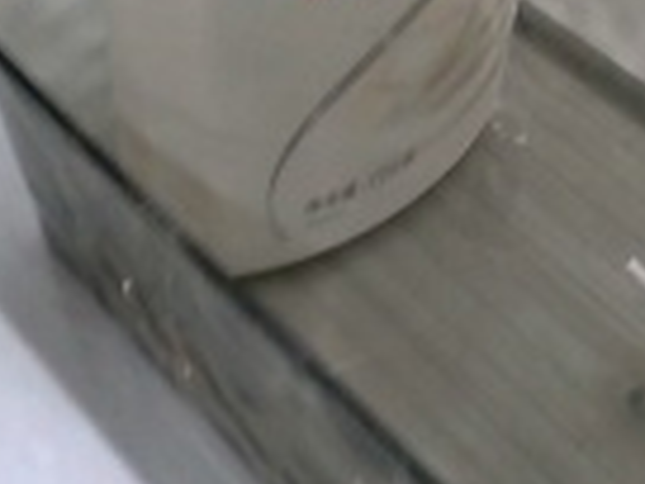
distance from the surface at <296, 386> to the surface at <291, 363> (inches):
0.3
3D dist the surface at <192, 40> to the cream bottle at <277, 35> (inches):
0.6
distance to the surface at <524, 244> minus distance to the surface at <291, 363> (inches):
4.1
